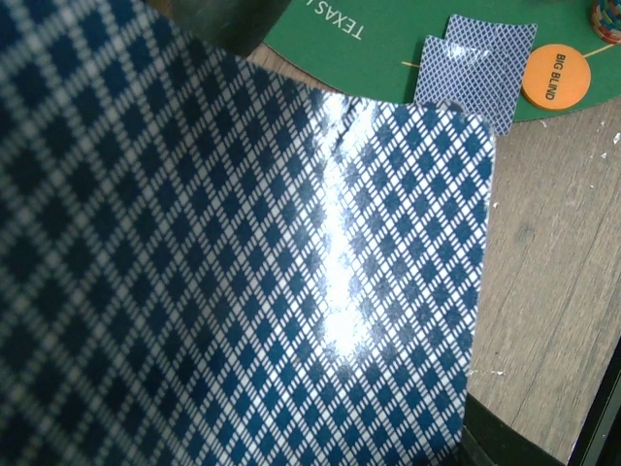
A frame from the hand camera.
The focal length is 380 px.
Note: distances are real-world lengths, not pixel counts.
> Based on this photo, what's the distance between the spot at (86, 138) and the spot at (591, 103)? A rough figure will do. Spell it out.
thirteen inches
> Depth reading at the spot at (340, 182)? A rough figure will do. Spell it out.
two inches
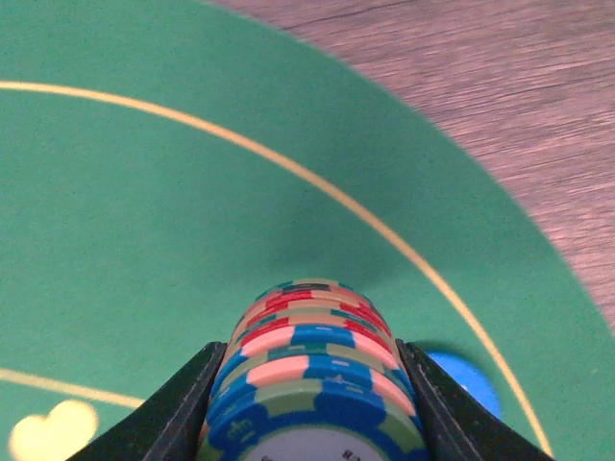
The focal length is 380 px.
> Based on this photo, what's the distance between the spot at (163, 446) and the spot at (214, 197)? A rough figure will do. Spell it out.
three inches
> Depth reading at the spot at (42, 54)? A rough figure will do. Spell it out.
five inches
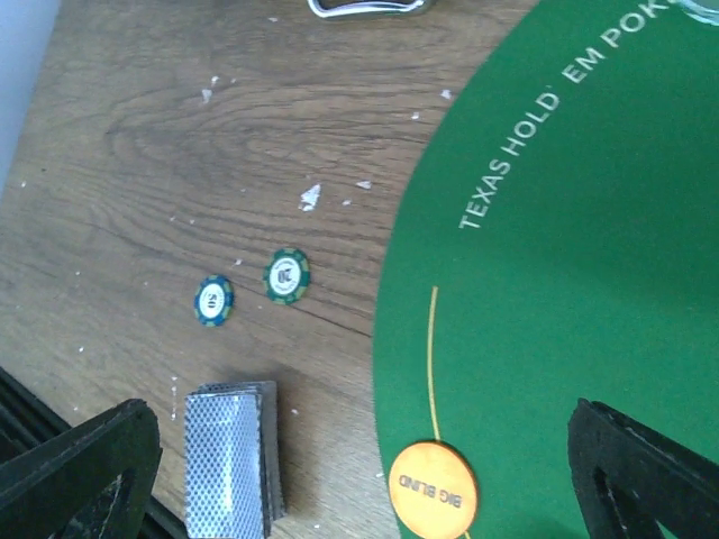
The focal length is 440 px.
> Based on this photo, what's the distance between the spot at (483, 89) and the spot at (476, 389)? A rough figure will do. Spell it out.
seven inches
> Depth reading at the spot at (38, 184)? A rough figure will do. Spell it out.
twenty inches
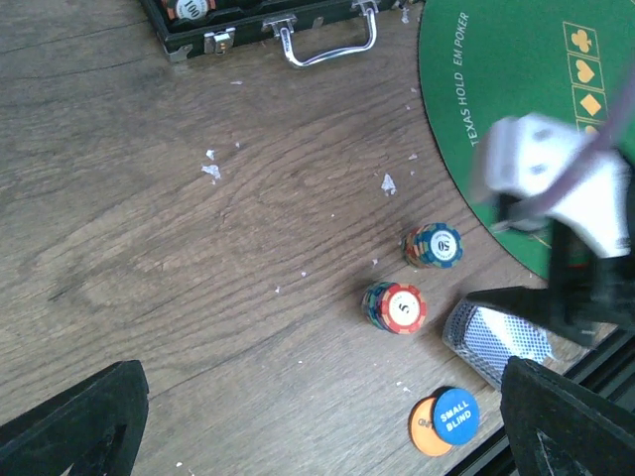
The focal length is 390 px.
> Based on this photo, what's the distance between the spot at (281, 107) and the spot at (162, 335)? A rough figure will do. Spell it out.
nine inches
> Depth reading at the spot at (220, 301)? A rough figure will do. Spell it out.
twelve inches
